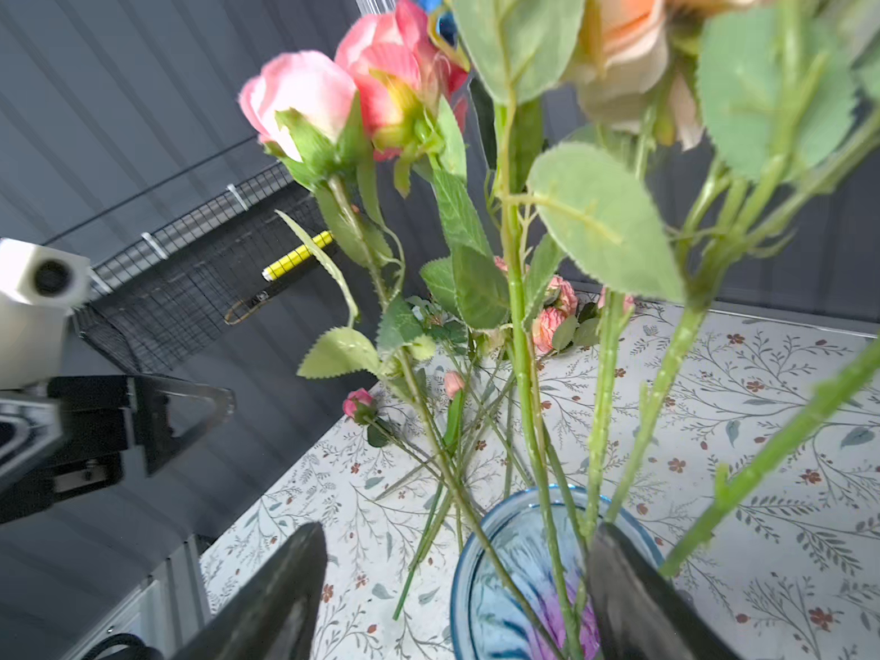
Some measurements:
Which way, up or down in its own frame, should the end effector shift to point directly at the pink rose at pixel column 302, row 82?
up
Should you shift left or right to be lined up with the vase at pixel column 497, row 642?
right
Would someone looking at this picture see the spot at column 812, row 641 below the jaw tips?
yes
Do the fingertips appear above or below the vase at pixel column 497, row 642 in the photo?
above
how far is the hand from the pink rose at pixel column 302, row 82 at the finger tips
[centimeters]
19.3
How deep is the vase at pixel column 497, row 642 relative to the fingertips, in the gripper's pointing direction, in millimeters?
37
